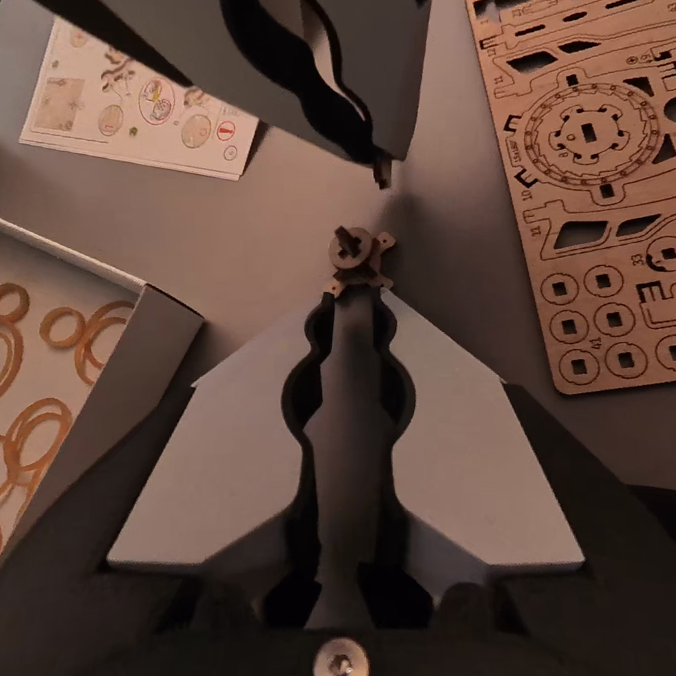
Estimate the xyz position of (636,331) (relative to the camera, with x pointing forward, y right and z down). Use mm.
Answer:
(129, 84, -2)

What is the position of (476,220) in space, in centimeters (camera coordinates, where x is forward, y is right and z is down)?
(15.7, 4.7, -4.0)

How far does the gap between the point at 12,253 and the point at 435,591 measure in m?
0.237

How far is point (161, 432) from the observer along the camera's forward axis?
3.40 inches

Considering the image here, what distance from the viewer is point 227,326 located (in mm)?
177

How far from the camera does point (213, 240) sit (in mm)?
191

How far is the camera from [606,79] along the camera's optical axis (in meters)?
0.156

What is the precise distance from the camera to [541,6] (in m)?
0.173

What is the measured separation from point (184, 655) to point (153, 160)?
0.210m

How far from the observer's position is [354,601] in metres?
0.134

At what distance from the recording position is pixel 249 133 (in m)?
0.199

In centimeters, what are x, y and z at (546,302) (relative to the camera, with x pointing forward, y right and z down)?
(14.0, 6.3, -1.1)

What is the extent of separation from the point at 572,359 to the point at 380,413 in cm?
5.8

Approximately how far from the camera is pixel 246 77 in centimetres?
11.7

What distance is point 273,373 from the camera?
0.327 feet
